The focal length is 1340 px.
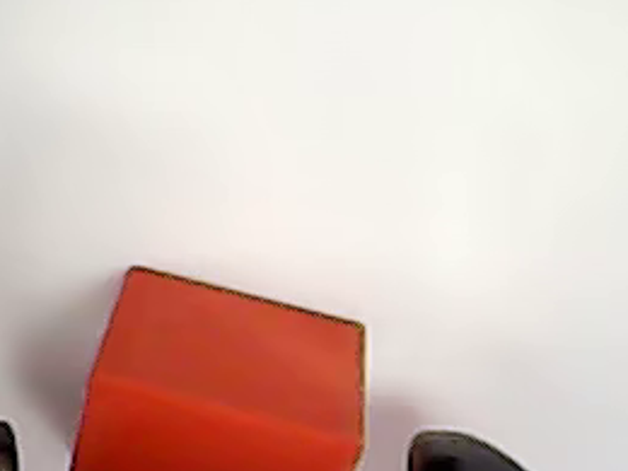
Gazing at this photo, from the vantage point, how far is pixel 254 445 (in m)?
0.098

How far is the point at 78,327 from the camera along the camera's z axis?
0.398 ft

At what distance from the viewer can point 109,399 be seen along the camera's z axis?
0.323ft

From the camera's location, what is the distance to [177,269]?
11.9 cm

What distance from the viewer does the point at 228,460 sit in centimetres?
9.9

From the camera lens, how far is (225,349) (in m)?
0.107
